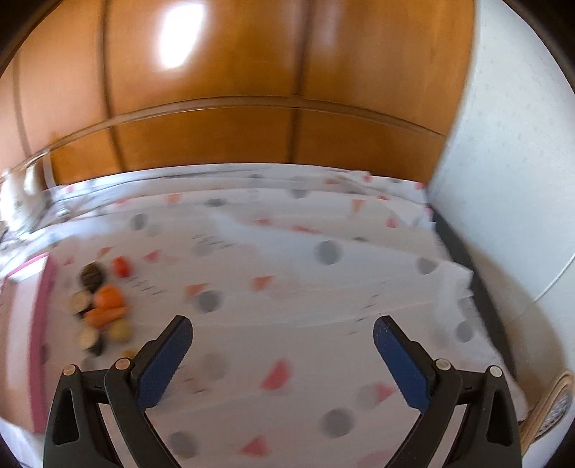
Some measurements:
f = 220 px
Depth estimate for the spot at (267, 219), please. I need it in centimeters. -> The spot at (267, 219) sits about 33.4 centimeters away.
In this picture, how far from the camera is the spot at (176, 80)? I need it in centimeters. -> 27.8 centimeters, roughly.
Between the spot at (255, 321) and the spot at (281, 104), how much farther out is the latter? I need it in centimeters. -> Around 11.0 centimeters deeper.
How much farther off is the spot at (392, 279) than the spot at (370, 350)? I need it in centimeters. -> Around 4.2 centimeters deeper.
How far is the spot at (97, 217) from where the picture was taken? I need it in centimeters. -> That's 29.6 centimeters.
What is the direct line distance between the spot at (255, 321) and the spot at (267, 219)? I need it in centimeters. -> Around 15.9 centimeters, point to point.
